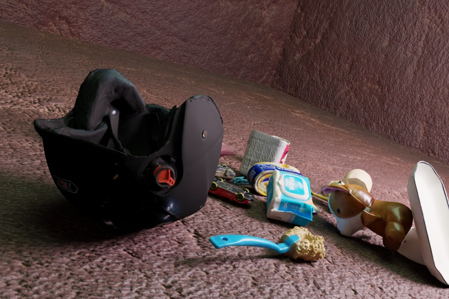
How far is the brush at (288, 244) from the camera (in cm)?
76.7
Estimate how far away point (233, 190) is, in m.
0.954
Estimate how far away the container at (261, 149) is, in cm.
115.2
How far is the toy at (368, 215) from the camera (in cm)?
100.0
